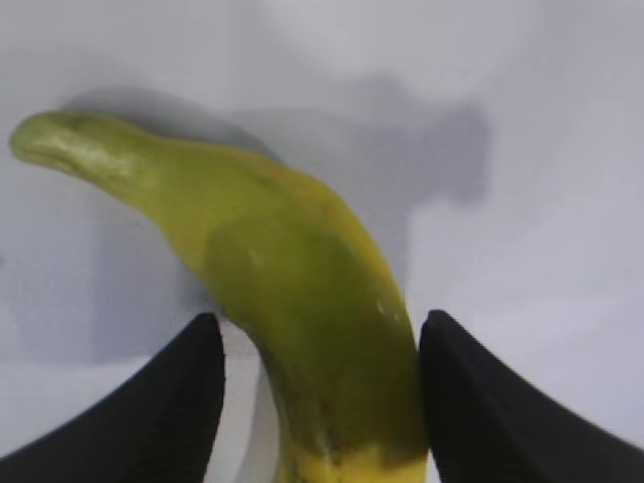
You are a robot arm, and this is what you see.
For alignment with the banana near (303, 303), how much vertical motion in the tool frame does the gripper need in m? Tell me briefly.
Around 0.021 m up, I think.
